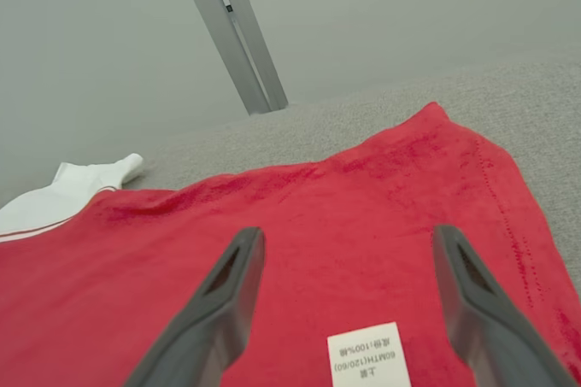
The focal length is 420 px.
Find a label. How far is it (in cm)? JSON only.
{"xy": [372, 378], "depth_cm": 14.8}
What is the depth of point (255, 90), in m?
0.713
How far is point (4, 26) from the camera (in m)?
0.678
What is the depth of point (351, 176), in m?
0.250
